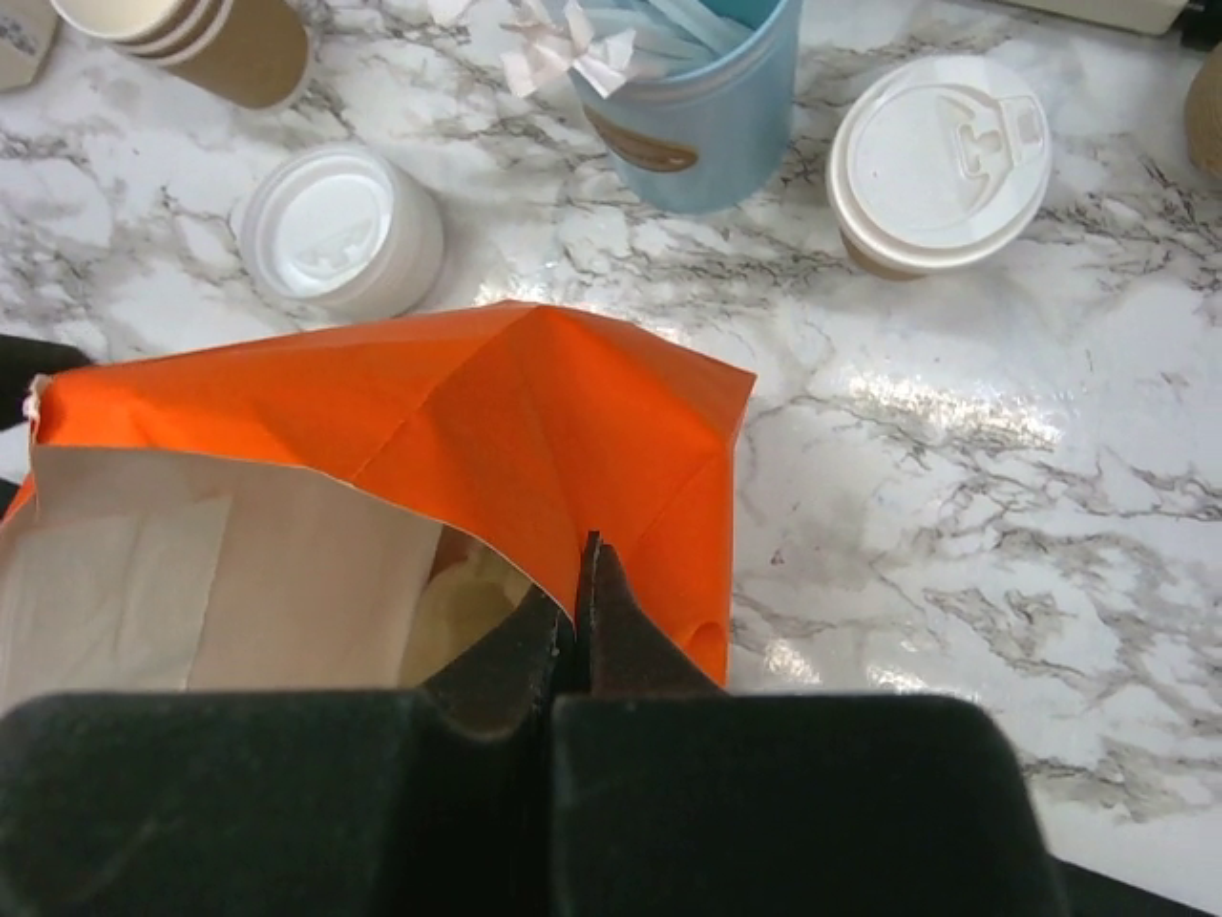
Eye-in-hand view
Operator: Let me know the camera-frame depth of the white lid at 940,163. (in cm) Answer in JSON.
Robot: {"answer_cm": 30.6}
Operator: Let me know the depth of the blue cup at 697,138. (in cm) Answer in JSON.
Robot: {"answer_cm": 32.0}
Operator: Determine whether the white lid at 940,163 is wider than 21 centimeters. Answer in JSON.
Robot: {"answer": false}
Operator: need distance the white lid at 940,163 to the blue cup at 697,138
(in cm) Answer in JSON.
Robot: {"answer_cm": 10.1}
